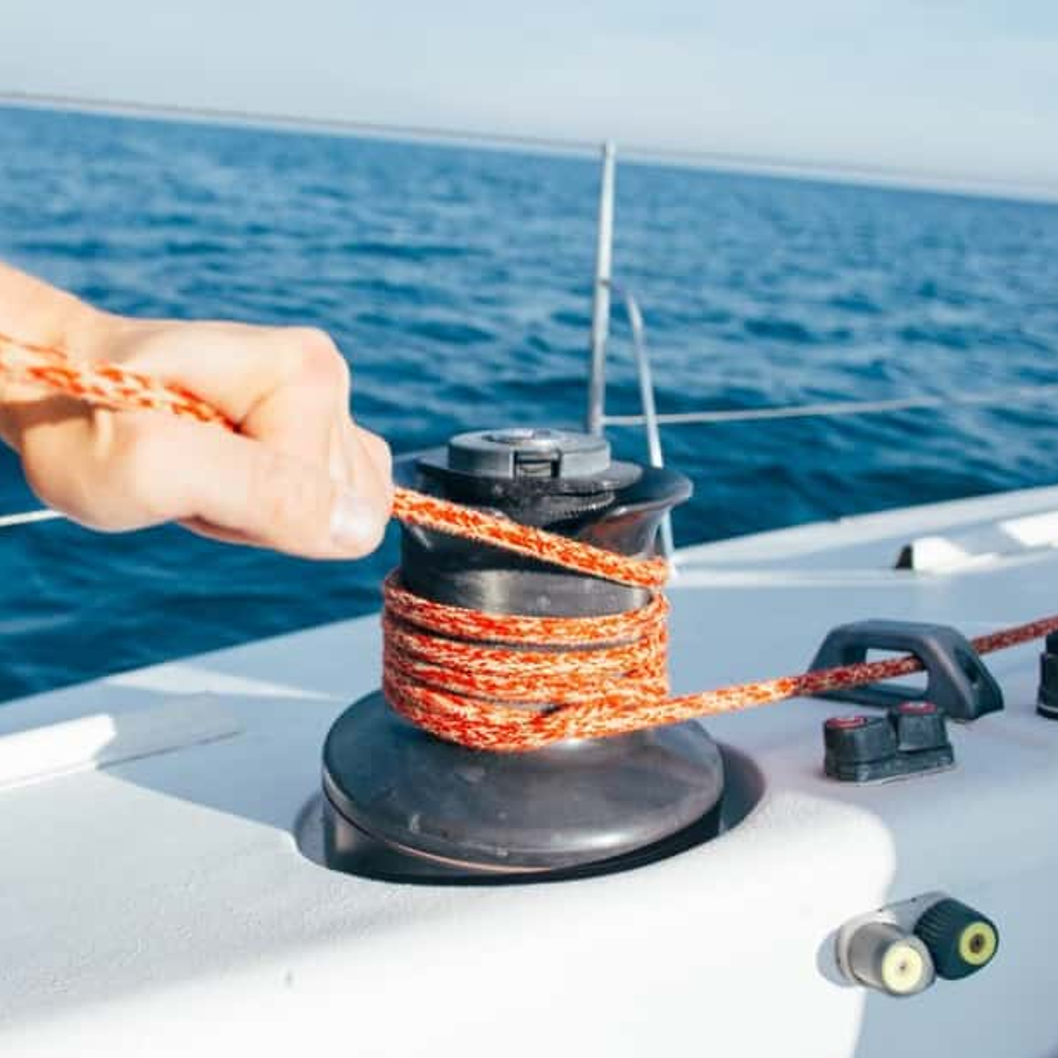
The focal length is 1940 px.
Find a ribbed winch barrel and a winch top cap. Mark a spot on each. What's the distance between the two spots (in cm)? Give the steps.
Ribbed winch barrel: pixel (530, 789), depth ≈ 73.3 cm
Winch top cap: pixel (527, 453), depth ≈ 72.6 cm
Offset in the image plane ≈ 12.7 cm
Depth offset = 73.3 − 72.6 = 0.7 cm
Distance = √(offset in the image plane² + depth offset²) = √(12.7² + 0.7²) = 12.7 cm
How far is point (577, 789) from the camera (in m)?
0.735
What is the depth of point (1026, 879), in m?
0.775
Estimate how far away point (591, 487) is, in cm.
72.2
